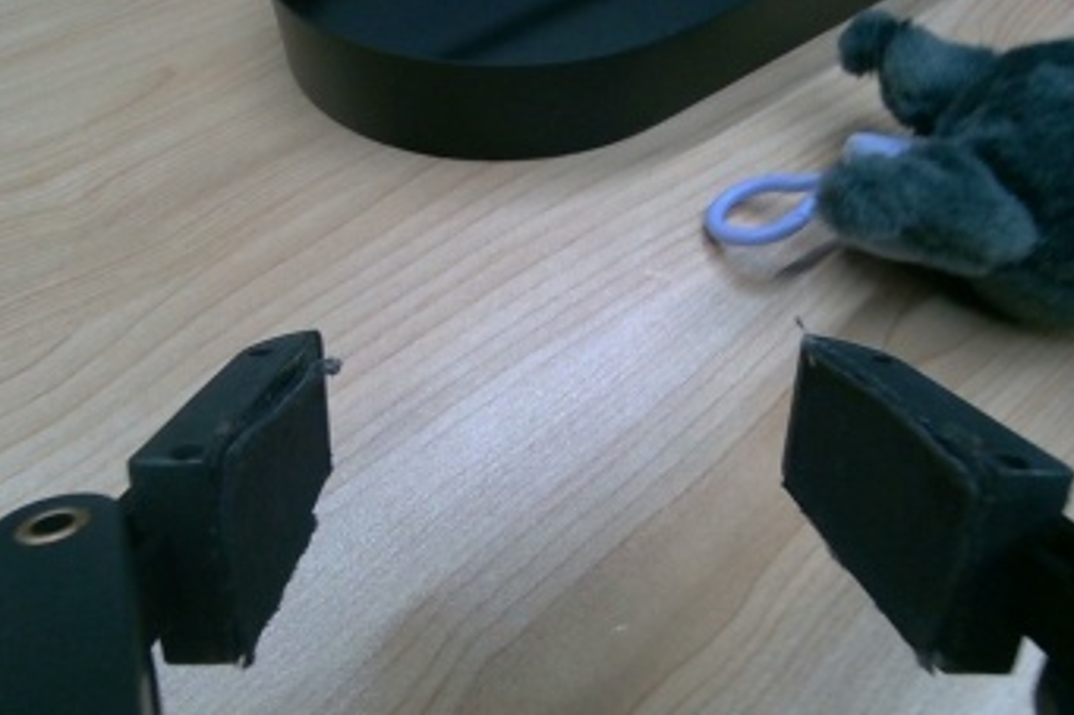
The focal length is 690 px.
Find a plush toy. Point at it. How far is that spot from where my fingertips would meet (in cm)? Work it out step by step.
Where the fingertips would meet: pixel (549, 382), depth ≈ 11.4 cm
Plush toy: pixel (1012, 203), depth ≈ 13.1 cm
Forward = object depth - fingertip depth = 13.1 - 11.4 = 1.7 cm
Right of the fingertips ≈ 9.1 cm
Down from the fingertips ≈ -3.3 cm
Total distance = √(forward² + right² + down²) = √(1.7² + 9.1² + (-3.3)²) = 9.8 cm
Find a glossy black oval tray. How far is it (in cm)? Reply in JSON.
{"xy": [474, 70], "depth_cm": 17.8}
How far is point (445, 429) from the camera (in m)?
0.15
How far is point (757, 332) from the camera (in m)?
0.16
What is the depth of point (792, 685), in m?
0.12
